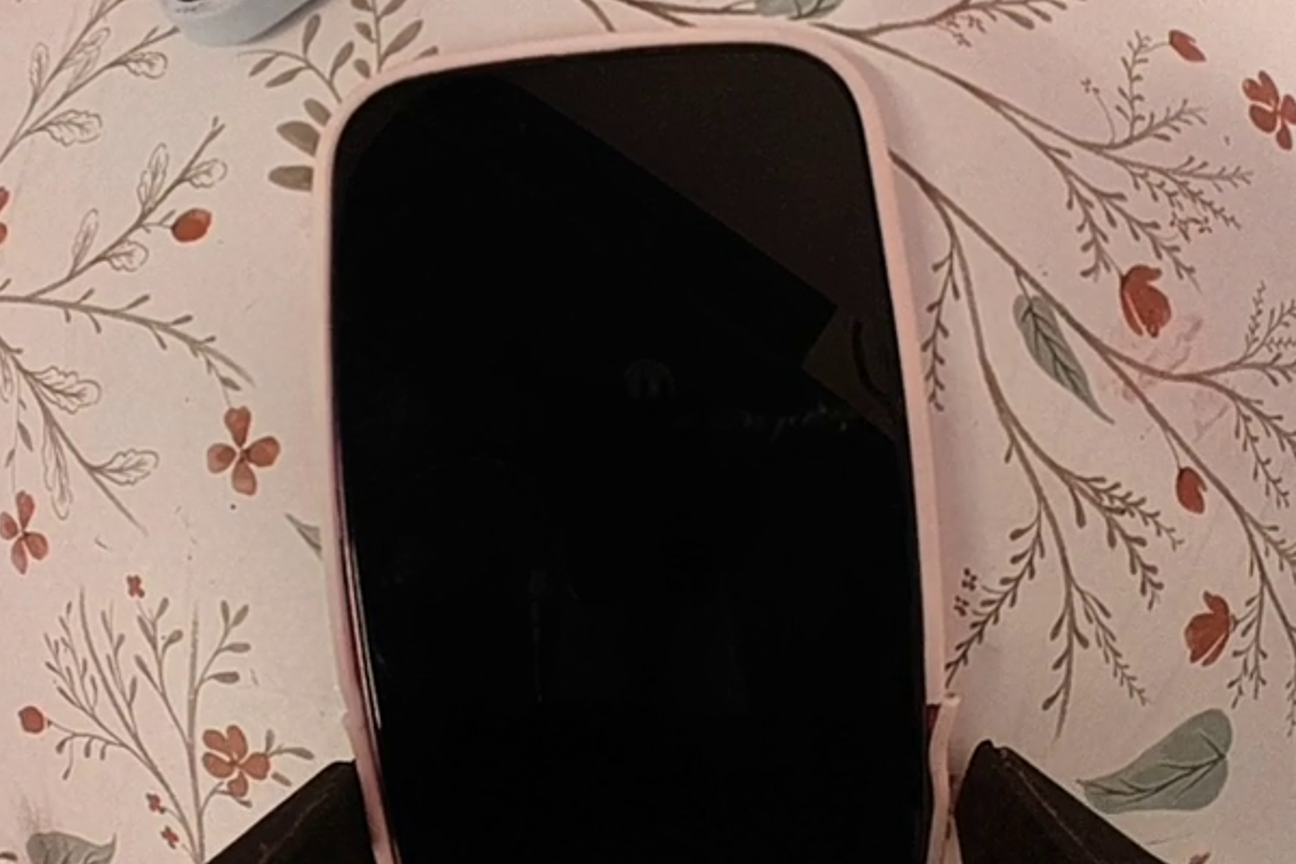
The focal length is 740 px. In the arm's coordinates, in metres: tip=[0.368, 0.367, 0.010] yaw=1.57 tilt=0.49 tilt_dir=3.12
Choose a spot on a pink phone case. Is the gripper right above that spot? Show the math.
Pink phone case: pixel (869, 93)
Where the gripper would land: (670, 808)
Error right in the picture ≈ 0.031 m
Error up in the picture ≈ 0.101 m
Picture right, in the arm's axes = (cos(yaw), sin(yaw)) = (cos(1.57), sin(1.57)) = (0.001, 1.000)
Picture up, in the arm's axes = (-sin(yaw), cos(yaw)) = (-1.000, 0.001)
Move = error right * picture right + error up * picture up = 0.031 * (0.001, 1.000) + 0.101 * (-1.000, 0.001) = (-0.101, 0.031) m
New position = tip + move = (0.368, 0.367) + (-0.101, 0.031) = (0.267, 0.398) m
Distance to move = sqrt((-0.101)^2 + 0.031^2) = 0.106 m
Lined up (within 0.02 m)? 0.106 >= 0.02, so no
